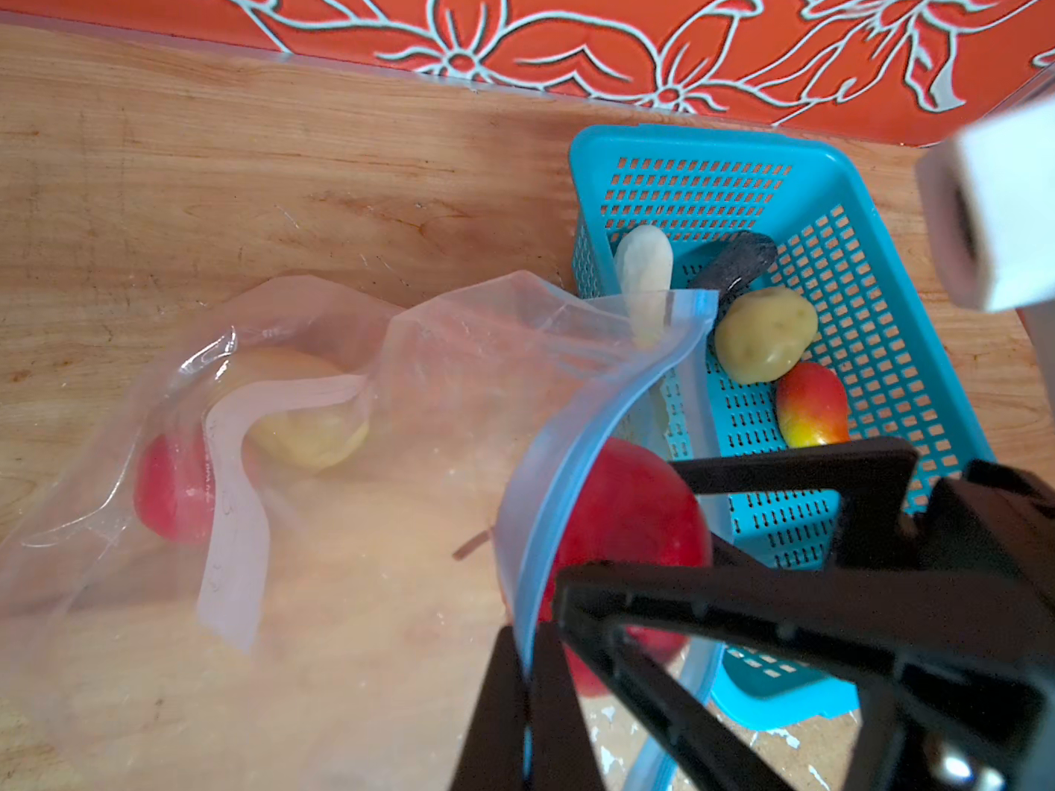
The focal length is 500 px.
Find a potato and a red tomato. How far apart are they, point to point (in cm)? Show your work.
Potato: pixel (767, 329), depth ≈ 40.2 cm
Red tomato: pixel (176, 472), depth ≈ 25.9 cm
Gap across the image ≈ 38.2 cm
Depth gap = 40.2 − 25.9 = 14.3 cm
Total distance = √(gap across the image² + depth gap²) = √(38.2² + 14.3²) = 40.8 cm
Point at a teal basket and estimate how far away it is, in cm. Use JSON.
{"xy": [713, 183], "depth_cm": 42.0}
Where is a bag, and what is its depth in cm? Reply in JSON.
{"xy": [340, 618], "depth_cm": 30.3}
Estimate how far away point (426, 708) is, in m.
0.30
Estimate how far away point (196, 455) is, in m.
0.27
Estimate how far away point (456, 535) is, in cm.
33.7
